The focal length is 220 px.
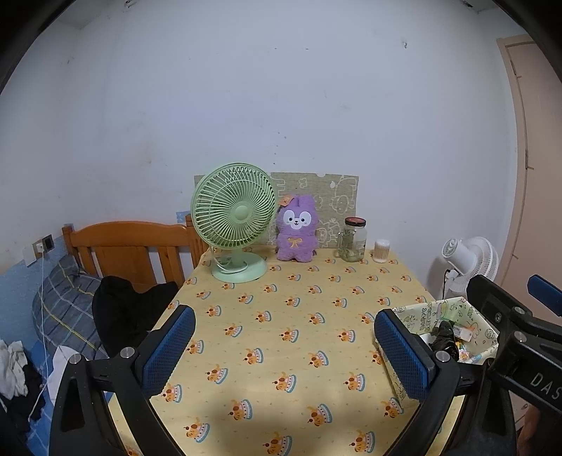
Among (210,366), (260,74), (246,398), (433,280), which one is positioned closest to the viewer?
(246,398)

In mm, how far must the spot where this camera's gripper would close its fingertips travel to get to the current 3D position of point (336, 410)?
257

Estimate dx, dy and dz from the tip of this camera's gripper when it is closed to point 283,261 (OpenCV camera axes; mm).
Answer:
(-1, 18, 587)

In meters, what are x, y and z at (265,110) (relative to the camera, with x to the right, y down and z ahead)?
(-0.062, -0.459, 0.632)

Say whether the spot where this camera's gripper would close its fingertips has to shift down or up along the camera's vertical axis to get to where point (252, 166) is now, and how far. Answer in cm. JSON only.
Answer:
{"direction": "up", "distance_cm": 21.7}

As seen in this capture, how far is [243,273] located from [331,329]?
0.993ft

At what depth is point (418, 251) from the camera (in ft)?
2.711

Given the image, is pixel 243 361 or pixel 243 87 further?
pixel 243 87

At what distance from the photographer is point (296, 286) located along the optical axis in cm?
58.1

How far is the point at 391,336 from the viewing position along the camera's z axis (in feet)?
0.288

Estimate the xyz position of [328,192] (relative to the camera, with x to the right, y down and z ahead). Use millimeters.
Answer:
(159, -190, 743)

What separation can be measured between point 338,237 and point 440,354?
0.721 meters

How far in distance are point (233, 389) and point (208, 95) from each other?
0.849 metres

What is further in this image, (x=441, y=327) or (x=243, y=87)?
(x=243, y=87)

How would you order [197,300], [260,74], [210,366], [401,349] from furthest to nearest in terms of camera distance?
[260,74] → [197,300] → [210,366] → [401,349]

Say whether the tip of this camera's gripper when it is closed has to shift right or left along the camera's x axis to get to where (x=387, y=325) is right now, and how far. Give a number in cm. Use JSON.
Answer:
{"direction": "right", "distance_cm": 5.2}

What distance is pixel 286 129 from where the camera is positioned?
0.659 meters

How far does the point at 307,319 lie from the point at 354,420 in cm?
25.1

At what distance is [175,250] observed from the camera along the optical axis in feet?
2.609

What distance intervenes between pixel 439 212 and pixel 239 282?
2.804 feet

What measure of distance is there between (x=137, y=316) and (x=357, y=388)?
84.2 centimetres

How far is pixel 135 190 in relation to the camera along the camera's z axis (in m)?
0.721

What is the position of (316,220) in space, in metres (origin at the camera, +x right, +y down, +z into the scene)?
(0.107, -0.084, 0.706)

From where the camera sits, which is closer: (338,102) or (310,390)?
(310,390)

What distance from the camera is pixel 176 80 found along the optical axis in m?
0.560

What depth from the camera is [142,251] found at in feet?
2.616

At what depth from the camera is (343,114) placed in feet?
2.078
